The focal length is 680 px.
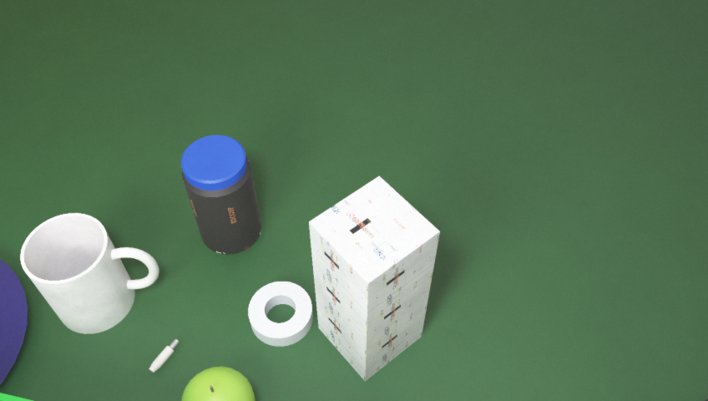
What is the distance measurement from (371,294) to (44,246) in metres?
0.35

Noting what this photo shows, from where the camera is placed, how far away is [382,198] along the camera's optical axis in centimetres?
55.9

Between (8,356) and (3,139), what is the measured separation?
0.32 meters

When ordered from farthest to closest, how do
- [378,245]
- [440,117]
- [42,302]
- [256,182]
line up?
1. [440,117]
2. [256,182]
3. [42,302]
4. [378,245]

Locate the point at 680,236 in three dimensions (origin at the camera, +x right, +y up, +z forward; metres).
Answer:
(0.369, -0.041, 0.765)

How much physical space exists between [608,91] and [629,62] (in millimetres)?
72

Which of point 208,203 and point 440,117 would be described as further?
point 440,117

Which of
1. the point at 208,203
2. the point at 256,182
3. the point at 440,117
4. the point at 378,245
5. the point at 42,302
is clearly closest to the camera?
the point at 378,245

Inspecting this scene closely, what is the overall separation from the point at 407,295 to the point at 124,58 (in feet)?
1.93

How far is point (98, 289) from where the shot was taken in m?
0.65

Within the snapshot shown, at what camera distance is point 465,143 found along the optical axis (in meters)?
0.85

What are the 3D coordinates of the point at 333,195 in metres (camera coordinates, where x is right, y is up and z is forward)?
(-0.024, 0.006, 0.801)

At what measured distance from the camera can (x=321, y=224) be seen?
0.54 metres

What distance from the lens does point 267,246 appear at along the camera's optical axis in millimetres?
758

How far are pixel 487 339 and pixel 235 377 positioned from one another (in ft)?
0.84

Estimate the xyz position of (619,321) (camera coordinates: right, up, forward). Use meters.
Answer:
(0.274, -0.125, 0.701)

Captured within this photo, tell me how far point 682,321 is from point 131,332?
1.862 feet

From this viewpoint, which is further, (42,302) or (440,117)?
(440,117)

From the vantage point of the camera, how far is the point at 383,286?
1.759 feet

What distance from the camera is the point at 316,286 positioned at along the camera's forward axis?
0.62 metres

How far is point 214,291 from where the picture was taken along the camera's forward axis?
0.72m

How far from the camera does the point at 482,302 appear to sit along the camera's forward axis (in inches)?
28.12
